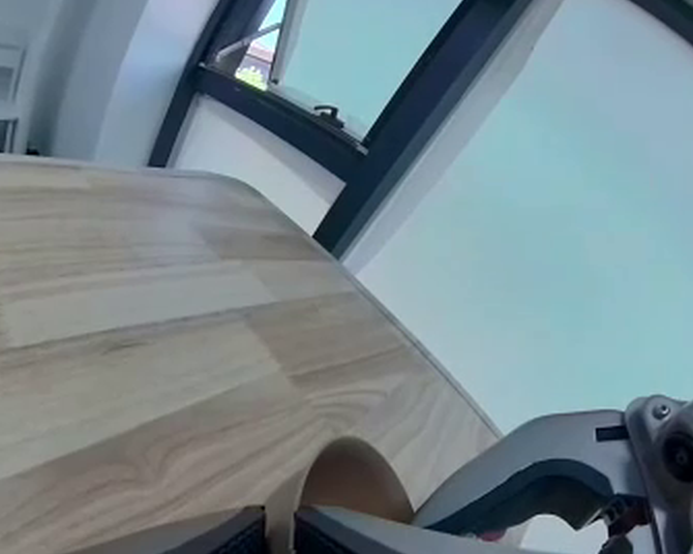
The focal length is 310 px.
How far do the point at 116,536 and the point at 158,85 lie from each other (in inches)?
57.13

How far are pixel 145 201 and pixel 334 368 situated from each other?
0.310 m

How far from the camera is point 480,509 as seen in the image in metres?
0.104

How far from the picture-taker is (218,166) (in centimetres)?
116.8

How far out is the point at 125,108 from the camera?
999mm

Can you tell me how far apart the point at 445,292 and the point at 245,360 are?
0.704 m

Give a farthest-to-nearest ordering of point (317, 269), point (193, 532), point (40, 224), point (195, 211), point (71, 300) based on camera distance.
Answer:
1. point (317, 269)
2. point (195, 211)
3. point (40, 224)
4. point (71, 300)
5. point (193, 532)

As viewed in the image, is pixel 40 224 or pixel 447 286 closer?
pixel 40 224

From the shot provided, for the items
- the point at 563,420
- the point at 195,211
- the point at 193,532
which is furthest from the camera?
the point at 195,211

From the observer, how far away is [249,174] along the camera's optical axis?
1.094 metres

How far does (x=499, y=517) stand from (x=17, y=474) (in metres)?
0.224

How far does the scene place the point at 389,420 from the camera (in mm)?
291

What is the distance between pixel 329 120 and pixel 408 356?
3.533 feet

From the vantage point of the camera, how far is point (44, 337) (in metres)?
0.134

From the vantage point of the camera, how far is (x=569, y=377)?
70.0cm

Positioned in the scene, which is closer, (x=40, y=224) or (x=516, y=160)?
(x=40, y=224)

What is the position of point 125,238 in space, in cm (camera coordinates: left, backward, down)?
(21.1, -26.4, -4.8)

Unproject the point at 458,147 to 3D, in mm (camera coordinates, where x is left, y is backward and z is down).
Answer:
(-289, -817, -337)

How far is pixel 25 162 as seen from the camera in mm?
265

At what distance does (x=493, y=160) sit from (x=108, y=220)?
0.823 m

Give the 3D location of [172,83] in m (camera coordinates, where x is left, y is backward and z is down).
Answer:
(0.644, -1.097, -0.817)

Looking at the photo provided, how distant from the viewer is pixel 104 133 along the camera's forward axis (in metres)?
0.983

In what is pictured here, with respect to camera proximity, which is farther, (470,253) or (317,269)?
(470,253)
